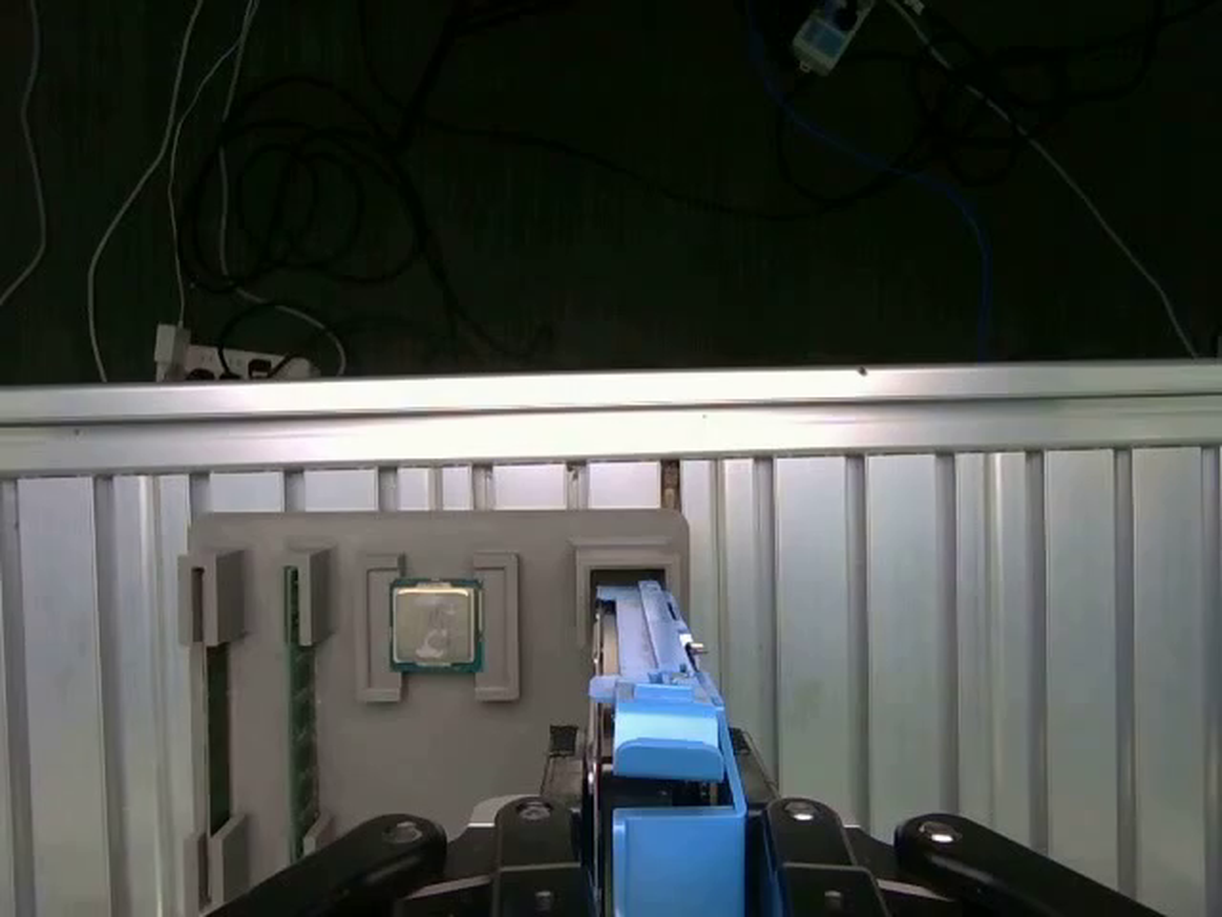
For the processor chip, the width is 3.4 cm.
The distance from the camera to the processor chip is 30.1 cm.
